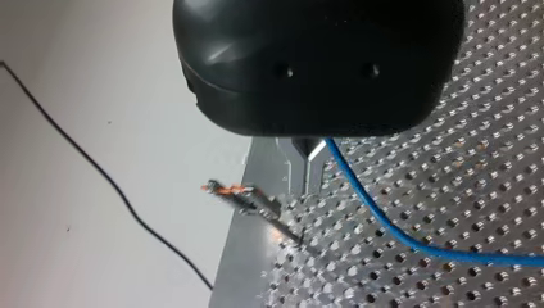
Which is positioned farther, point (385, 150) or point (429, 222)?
point (385, 150)

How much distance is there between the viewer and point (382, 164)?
387 millimetres

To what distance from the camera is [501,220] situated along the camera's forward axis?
340 mm

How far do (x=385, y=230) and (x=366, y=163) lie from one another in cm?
6.9

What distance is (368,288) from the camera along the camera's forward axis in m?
0.350

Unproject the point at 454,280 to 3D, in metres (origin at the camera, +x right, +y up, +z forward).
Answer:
(0.152, -0.097, 0.333)

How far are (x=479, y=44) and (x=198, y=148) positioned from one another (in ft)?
1.163

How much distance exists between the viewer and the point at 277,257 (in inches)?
15.11

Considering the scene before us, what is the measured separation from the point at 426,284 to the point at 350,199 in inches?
3.96

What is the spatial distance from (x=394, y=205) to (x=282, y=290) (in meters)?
0.134

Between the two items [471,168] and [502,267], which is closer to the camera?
[502,267]

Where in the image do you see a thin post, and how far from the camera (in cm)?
(259, 207), 26.5 cm

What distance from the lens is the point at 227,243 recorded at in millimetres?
404

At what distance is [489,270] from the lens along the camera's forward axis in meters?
0.328

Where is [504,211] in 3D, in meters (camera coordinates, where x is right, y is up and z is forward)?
(0.201, -0.039, 0.344)

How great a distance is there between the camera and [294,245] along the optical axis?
382 mm

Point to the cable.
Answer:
[388,225]

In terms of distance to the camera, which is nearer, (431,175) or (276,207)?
(276,207)

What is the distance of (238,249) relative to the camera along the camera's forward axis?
39.9cm
